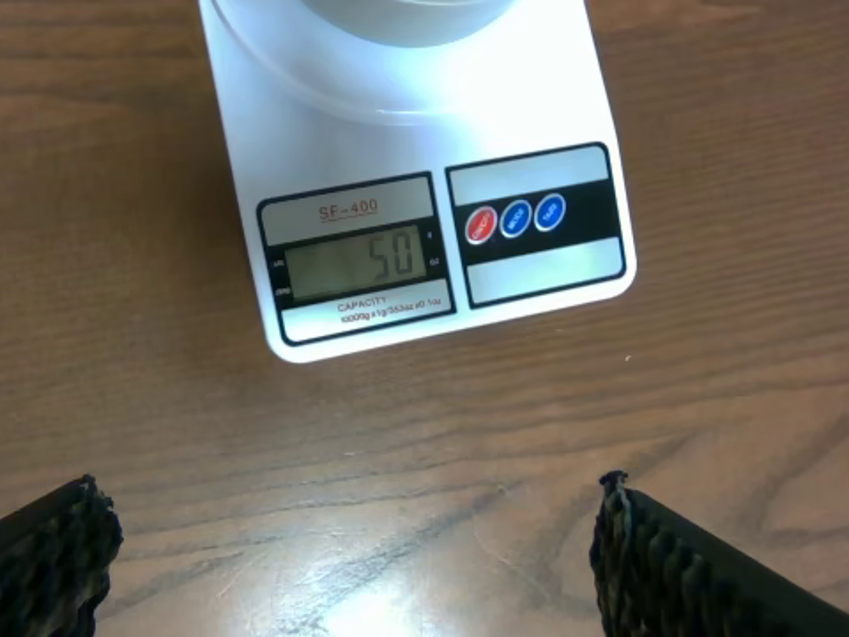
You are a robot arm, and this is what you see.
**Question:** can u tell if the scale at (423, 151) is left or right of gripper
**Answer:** Right

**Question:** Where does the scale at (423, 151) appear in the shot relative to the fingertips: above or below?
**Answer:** Above

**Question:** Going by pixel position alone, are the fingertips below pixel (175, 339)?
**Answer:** Yes

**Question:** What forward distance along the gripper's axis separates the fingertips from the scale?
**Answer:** Around 154 millimeters

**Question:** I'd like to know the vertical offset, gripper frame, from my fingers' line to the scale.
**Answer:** Up: 34 millimeters

